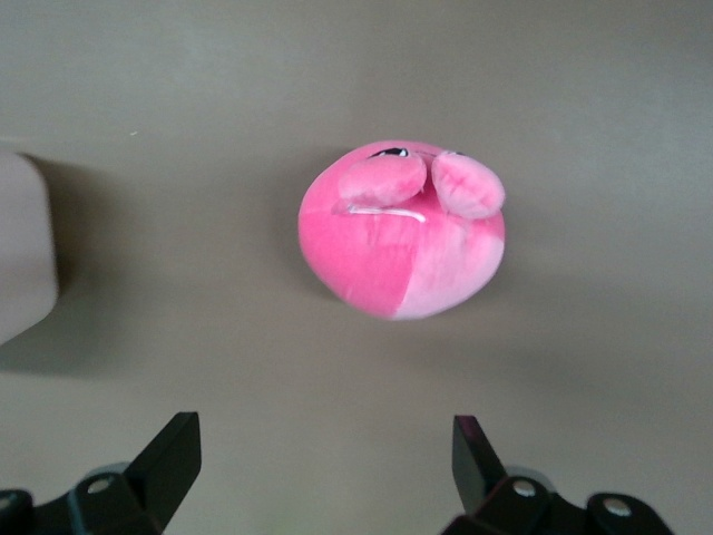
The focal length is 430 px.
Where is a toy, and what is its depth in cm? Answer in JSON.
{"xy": [401, 229], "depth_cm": 33.4}
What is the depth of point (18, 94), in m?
0.44
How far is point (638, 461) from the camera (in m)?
0.53
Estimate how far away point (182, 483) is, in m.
0.13
